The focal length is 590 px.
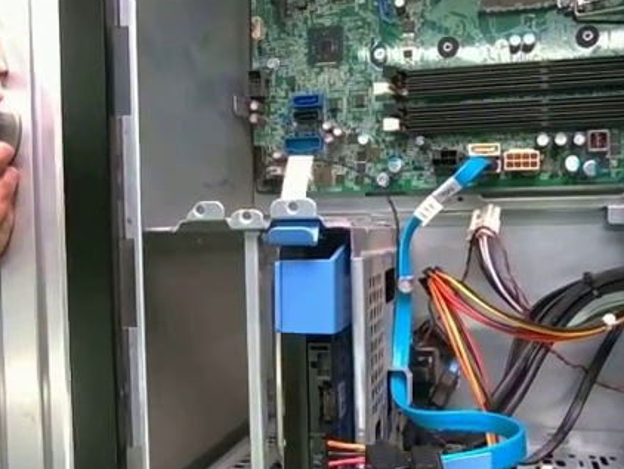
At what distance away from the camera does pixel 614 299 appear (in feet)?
0.95

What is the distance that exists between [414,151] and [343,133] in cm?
4.3

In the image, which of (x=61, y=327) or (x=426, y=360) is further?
(x=61, y=327)

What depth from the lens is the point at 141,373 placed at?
0.714 feet

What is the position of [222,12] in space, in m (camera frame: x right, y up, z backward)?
(-0.050, 0.126, -0.341)

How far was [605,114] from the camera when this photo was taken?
297mm

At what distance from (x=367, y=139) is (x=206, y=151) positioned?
91 millimetres

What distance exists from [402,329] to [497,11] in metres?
0.18

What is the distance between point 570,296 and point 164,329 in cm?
19.2

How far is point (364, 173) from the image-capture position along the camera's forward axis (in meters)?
0.34

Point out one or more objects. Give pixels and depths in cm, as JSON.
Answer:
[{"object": "disk", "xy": [312, 386], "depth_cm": 21.3}]

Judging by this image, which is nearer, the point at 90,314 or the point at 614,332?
the point at 90,314

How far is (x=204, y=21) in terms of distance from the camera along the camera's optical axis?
32.2cm

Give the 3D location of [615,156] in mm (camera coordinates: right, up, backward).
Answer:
(164, 42, -301)

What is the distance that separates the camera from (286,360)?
0.707ft

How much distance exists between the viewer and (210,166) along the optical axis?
326mm

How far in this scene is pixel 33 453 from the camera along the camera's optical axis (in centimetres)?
44.4
